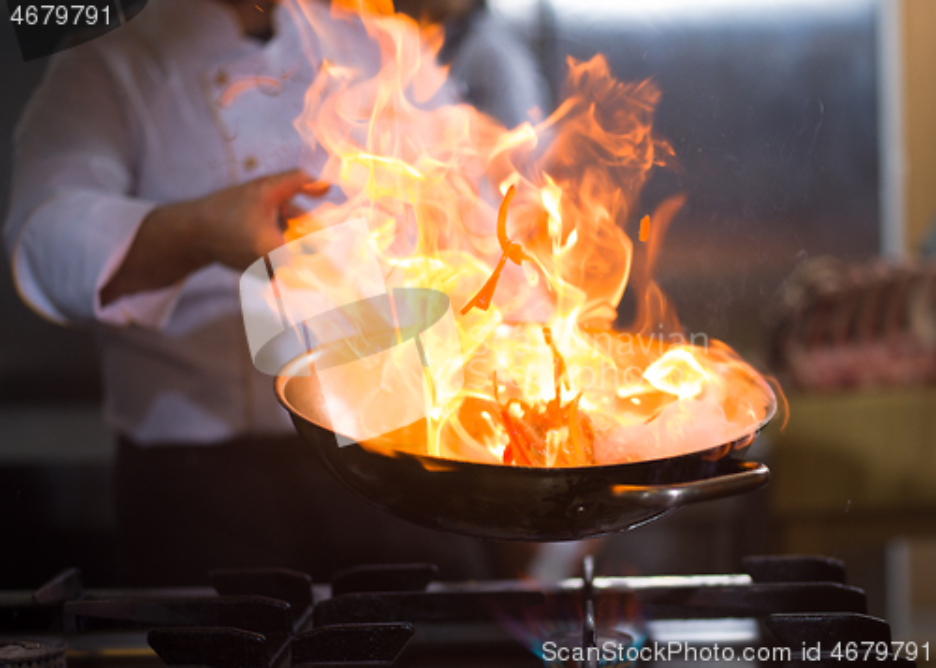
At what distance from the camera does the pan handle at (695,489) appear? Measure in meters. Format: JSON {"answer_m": 0.764}
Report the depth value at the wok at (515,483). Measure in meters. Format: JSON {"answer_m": 0.780}
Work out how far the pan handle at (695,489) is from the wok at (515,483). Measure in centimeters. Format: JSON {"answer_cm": 12.3}
